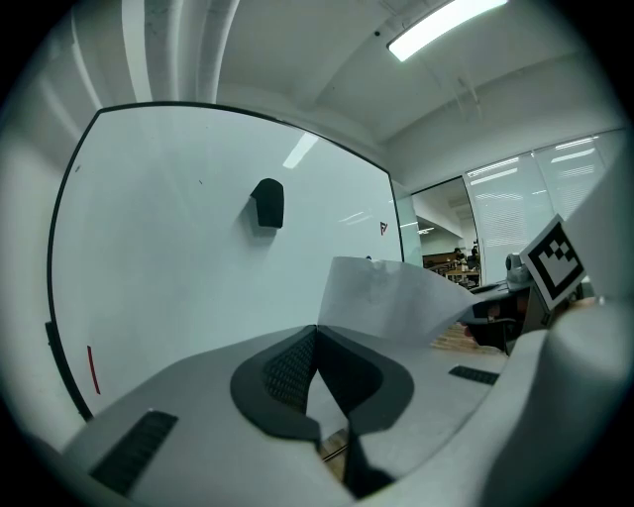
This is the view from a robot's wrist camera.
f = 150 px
the point at (413,259) distance from the point at (300,286) (millimetres): 2324
which nearer the point at (254,289) vs the point at (300,286): point at (254,289)
spatial distance the point at (193,272) to the point at (254,289) (millimetres): 128
camera-nearest of the point at (424,212) and the point at (193,272): point at (193,272)
range to the point at (294,274) (millimetres): 359
measured depth of the point at (451,192) (millimetres): 1959
estimated depth of the point at (413,259) (millimetres): 2099
